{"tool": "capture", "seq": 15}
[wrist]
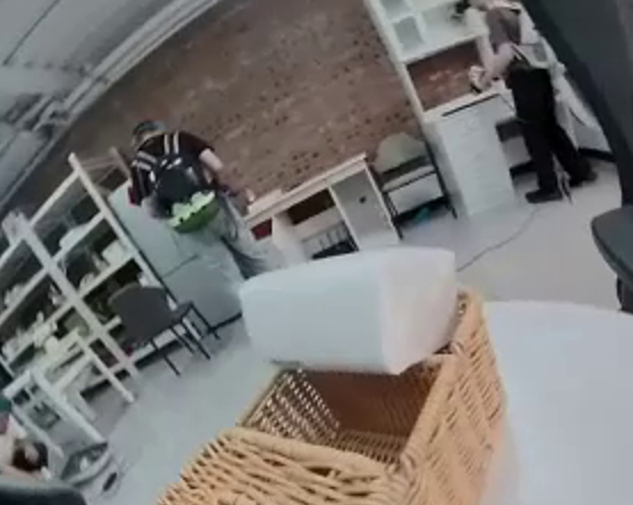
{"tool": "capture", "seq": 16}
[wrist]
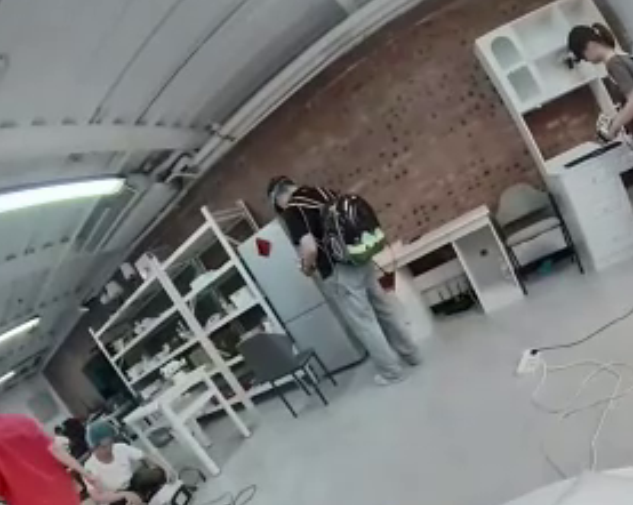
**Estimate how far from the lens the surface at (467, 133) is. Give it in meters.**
about 2.98m

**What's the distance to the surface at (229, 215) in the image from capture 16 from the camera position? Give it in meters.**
about 3.72m

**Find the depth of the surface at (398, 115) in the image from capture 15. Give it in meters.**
about 3.13m

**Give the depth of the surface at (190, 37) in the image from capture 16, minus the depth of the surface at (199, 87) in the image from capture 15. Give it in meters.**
-0.71m

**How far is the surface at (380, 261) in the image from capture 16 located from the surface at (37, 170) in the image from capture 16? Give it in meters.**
about 3.09m

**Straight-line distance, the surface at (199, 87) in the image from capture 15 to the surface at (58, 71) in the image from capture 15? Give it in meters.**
about 1.46m

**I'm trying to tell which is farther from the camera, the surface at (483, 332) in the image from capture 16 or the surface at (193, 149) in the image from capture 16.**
the surface at (193, 149) in the image from capture 16

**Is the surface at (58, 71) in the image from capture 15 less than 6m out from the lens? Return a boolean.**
true

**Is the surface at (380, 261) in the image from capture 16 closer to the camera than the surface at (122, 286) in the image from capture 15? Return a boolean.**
true

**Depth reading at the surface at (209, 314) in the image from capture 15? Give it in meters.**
about 3.24m

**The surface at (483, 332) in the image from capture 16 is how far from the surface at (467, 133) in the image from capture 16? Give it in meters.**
about 1.77m

